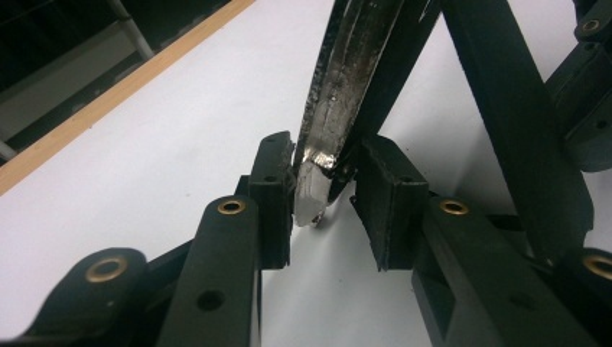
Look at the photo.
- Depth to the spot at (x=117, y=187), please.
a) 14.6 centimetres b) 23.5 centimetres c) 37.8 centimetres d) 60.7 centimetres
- b
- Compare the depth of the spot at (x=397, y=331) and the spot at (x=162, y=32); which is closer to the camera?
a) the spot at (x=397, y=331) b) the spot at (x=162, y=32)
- a
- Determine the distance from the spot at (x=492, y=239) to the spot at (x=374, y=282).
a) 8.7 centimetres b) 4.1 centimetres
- a
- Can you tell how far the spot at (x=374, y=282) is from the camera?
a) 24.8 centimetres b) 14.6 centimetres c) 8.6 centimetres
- b
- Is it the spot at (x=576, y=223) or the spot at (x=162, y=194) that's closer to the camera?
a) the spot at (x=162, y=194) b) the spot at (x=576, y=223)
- b
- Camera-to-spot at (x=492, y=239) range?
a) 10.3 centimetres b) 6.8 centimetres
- b
